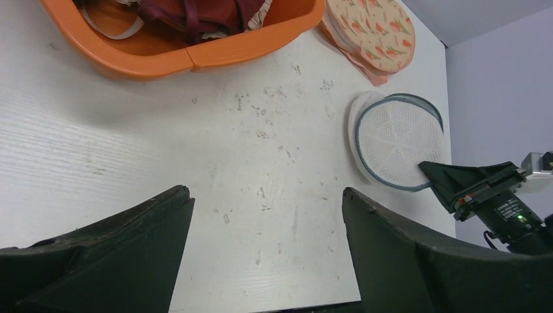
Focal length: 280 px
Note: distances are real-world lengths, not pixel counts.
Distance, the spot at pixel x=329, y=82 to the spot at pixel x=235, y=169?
24.7 cm
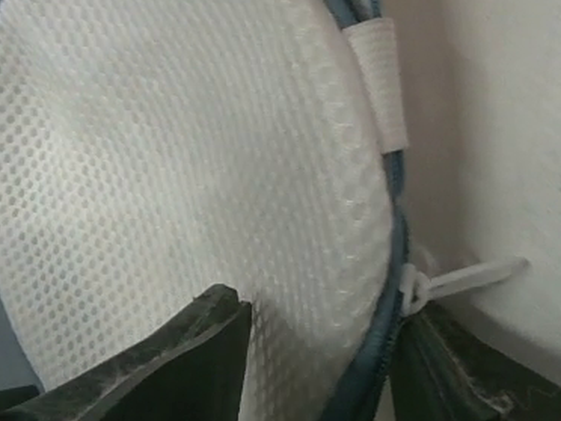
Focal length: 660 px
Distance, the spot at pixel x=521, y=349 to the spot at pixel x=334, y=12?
7.4 cm
